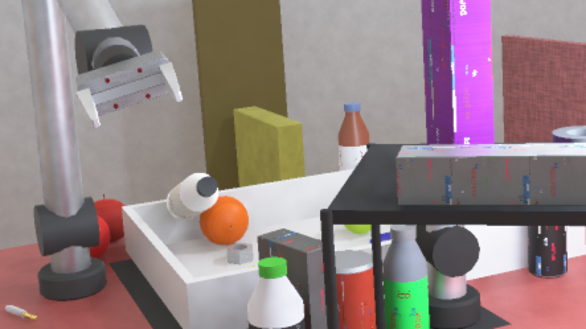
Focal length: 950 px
From the viewpoint of this photo, pixel x=94, y=233 is 4.5 feet away.
In camera coordinates, the box located at x=519, y=173 has a depth of 2.4 feet.
Measured from the camera, the bottle located at x=405, y=292 is 3.6 feet away.
Of pixel x=318, y=206 and pixel x=21, y=328, the shallower in depth is pixel x=21, y=328.
Of pixel x=183, y=245 and pixel x=553, y=267, nearest the camera position is pixel x=553, y=267.
Relative to the camera, pixel x=257, y=212 sits at a depth of 5.3 feet.
